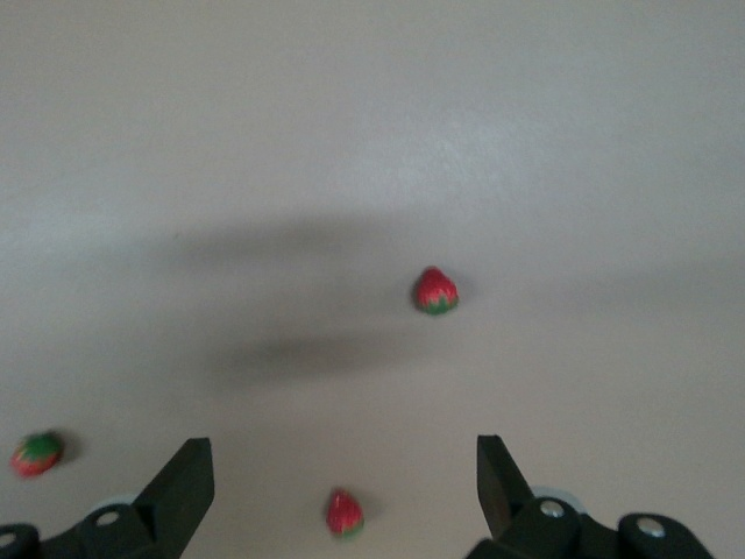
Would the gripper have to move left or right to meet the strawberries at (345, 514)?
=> left
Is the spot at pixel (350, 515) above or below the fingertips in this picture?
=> below
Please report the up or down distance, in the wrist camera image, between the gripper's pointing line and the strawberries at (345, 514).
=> down by 16 cm
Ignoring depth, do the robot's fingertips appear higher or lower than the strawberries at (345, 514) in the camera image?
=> higher
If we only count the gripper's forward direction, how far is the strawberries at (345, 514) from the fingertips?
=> 20 cm
